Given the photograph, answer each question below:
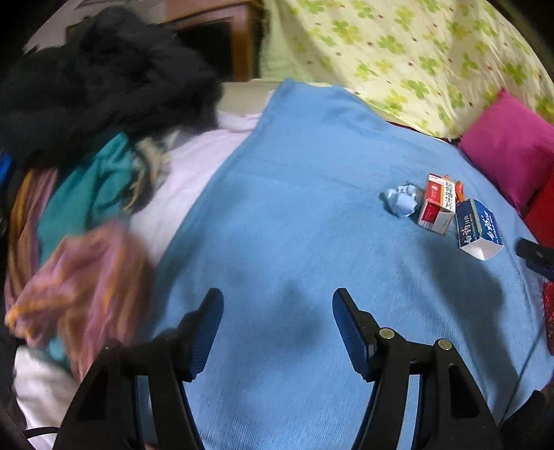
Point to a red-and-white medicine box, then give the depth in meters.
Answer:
[437,206], 0.213 meters

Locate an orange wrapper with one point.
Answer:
(459, 190)

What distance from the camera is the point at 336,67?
0.59 metres

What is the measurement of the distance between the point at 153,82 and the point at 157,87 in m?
0.02

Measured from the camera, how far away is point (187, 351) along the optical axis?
0.216 feet

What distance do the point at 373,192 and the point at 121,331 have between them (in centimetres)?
34.4

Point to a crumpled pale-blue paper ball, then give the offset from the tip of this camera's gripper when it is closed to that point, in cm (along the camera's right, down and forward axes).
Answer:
[401, 200], offset (16.2, -8.2, 10.8)

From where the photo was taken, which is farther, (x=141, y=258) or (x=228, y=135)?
(x=228, y=135)

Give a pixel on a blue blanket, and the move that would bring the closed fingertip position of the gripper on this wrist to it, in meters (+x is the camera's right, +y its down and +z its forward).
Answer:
(294, 193), offset (0.023, -0.091, 0.140)

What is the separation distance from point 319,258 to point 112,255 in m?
0.20

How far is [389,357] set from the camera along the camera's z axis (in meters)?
0.06

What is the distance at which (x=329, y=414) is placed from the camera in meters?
0.12

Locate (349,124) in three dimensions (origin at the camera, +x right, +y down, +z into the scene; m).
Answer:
(0.186, -0.288, 0.462)

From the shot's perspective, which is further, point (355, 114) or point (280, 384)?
point (355, 114)

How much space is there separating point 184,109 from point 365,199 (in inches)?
15.89

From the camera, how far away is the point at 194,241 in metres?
0.22

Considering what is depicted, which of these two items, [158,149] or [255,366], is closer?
[255,366]

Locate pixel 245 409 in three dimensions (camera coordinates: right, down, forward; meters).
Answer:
(-0.024, 0.132, 0.123)

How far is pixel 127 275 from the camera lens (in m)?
0.16

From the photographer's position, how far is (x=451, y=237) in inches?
8.82

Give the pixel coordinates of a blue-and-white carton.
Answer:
(479,228)

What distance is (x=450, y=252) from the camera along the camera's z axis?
0.21 metres
